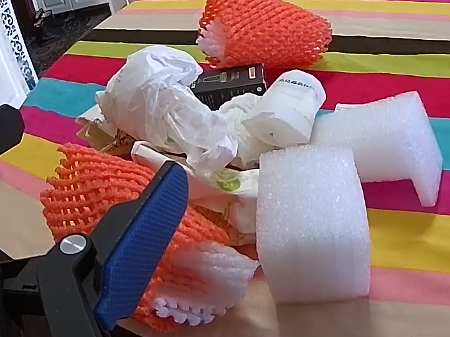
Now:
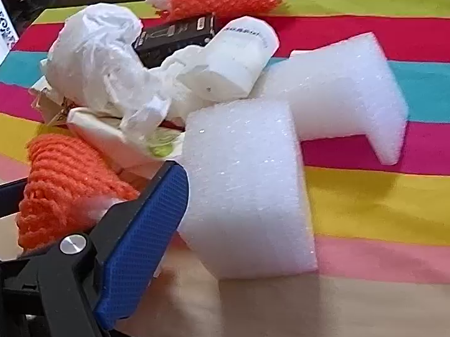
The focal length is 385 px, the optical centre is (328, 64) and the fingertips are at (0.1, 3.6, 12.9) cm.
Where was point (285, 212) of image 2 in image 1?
[357, 239]
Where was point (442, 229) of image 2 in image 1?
out of view
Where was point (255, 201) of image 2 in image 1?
[332, 230]
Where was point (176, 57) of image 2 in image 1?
[235, 103]
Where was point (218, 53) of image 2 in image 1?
[279, 102]
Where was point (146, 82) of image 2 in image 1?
[214, 124]
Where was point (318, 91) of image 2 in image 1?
[374, 141]
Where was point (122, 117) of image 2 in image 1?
[185, 153]
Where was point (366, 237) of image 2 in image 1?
[410, 268]
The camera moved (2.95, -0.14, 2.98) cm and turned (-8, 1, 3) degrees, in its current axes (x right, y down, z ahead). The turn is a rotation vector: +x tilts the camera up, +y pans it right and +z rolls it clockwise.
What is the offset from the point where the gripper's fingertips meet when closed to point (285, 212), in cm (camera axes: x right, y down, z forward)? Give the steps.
Same point in image 1: (357, 239)
Lens distortion: too large to triangulate
Depth ≈ 13.9 cm
Right of the camera ≈ -1.6 cm
Down from the camera ≈ 5.7 cm
Offset = (right, down, depth) − fingertips = (-1.6, 5.7, 13.9) − (0.1, 3.6, 12.9) = (-1.7, 2.1, 1.0) cm
If I closed now, would that point be between the fingertips? no
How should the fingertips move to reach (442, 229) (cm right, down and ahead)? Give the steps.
Same point in image 1: out of view, so can't triangulate
Depth ≈ 17.8 cm
Right of the camera ≈ 5.9 cm
Down from the camera ≈ 8.5 cm
Offset = (right, down, depth) − fingertips = (5.9, 8.5, 17.8) − (0.1, 3.6, 12.9) = (5.8, 4.9, 4.9) cm
If I closed now, would that point be between the fingertips? no
